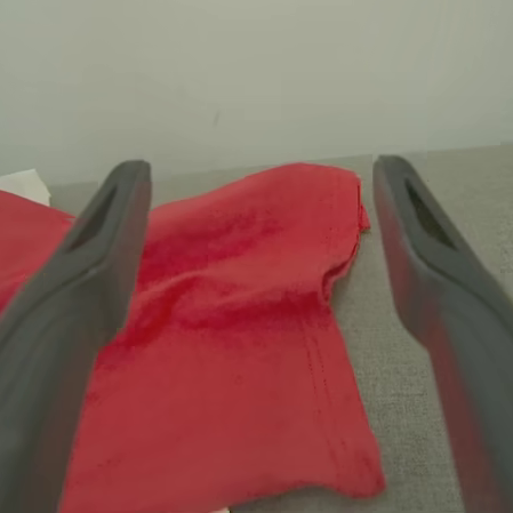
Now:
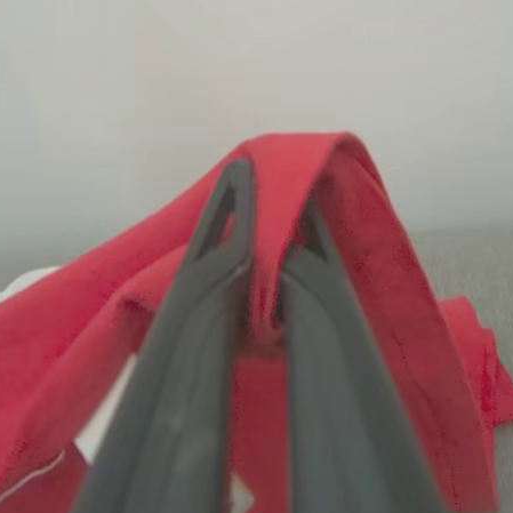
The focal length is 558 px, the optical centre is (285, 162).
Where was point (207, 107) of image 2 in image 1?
[133, 53]
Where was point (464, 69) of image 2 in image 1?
[338, 31]
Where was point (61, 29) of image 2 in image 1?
out of view
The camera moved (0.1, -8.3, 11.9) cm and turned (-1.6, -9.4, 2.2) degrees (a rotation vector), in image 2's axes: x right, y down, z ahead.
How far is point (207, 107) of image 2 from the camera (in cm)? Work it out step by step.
Match in image 1: (133, 53)
Lens distortion: small
Corrected for the turn = (133, 53) rotated by (1.6, 9.4, -2.2) degrees = (223, 44)
Parallax in y = 44 - 107 = -63 px
Pixels from centre = 44 - 162 = -118 px
Depth = (focal length × move down - pixels from centre × move ahead) / parallax = (558 × (-8.3) - (-118) × 11.9) / (-63) = (-4631.4 - (-1404.2)) / (-63) = -3227.2 / (-63) = 51.2 cm
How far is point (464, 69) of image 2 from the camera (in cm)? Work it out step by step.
Match in image 1: (338, 31)
Lens distortion: small
Corrected for the turn = (338, 31) rotated by (1.6, 9.4, -2.2) degrees = (428, 7)
Parallax in y = 7 - 69 = -62 px
Pixels from centre = 7 - 162 = -155 px
Depth = (focal length × move down - pixels from centre × move ahead) / parallax = (558 × (-8.3) - (-155) × 11.9) / (-62) = (-4631.4 - (-1844.5)) / (-62) = -2786.9 / (-62) = 45.0 cm
